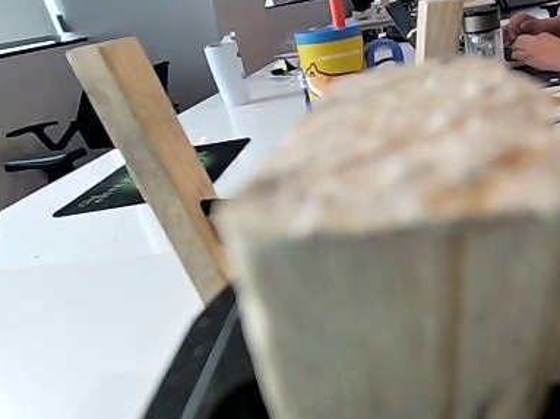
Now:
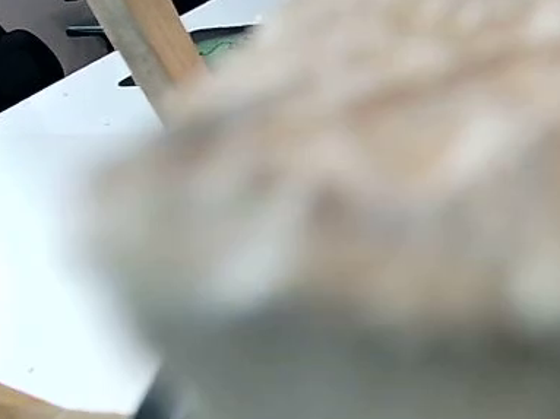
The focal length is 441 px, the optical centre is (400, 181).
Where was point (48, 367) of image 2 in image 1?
out of view
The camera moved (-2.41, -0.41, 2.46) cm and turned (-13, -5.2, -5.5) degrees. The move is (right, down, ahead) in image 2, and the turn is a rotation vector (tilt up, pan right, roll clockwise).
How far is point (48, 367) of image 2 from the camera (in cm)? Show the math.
In image 1: out of view, so can't triangulate
Depth by eye ~ 26.6 cm
